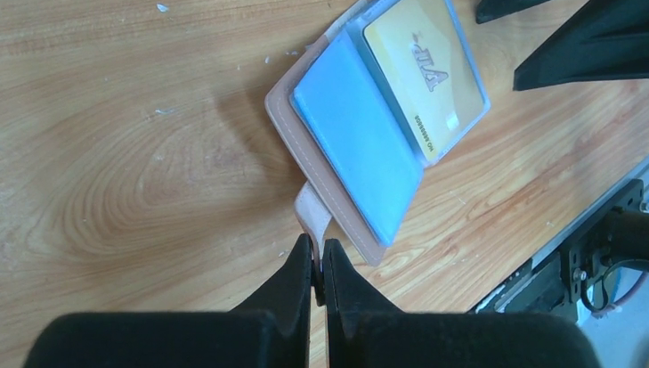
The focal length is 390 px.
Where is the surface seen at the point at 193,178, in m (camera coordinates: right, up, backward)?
(-0.056, 0.002, -0.165)

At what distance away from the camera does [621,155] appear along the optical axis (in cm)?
44.4

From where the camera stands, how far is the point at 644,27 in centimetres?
18.4

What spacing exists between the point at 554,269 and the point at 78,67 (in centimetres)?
41.3

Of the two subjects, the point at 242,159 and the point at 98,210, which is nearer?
the point at 98,210

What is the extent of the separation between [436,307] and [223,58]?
0.708 feet

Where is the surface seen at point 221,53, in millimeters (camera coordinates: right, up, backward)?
(-44, 56, -166)

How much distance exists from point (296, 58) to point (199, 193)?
79mm

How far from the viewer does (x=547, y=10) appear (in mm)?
315

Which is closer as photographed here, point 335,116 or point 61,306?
point 61,306

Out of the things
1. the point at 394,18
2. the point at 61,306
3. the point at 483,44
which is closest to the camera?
the point at 61,306

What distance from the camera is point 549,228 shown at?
1.178 ft

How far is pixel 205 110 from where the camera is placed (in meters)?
0.165

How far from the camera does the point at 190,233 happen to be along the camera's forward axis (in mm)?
166

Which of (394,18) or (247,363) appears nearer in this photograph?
(247,363)

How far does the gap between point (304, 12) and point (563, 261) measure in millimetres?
350

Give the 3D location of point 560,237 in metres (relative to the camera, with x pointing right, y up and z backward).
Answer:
(0.234, -0.053, -0.377)

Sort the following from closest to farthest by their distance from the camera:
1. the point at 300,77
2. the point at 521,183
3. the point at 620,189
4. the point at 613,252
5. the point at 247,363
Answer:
1. the point at 247,363
2. the point at 300,77
3. the point at 521,183
4. the point at 613,252
5. the point at 620,189

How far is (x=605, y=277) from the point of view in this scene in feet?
1.307

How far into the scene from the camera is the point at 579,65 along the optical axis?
0.663 ft

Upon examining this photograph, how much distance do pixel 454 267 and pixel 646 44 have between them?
0.559ft

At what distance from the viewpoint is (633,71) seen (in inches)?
7.75

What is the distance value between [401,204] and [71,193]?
14.9 centimetres
